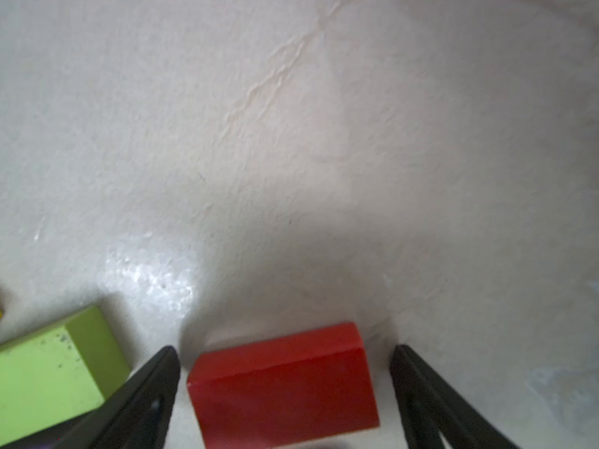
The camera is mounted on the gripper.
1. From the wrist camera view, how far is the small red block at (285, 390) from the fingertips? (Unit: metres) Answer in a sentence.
The gap from the gripper tips to the small red block at (285, 390) is around 0.010 metres.
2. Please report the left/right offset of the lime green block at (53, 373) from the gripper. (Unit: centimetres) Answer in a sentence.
The horizontal offset in the image from the tool tip to the lime green block at (53, 373) is 8.0 centimetres to the left.
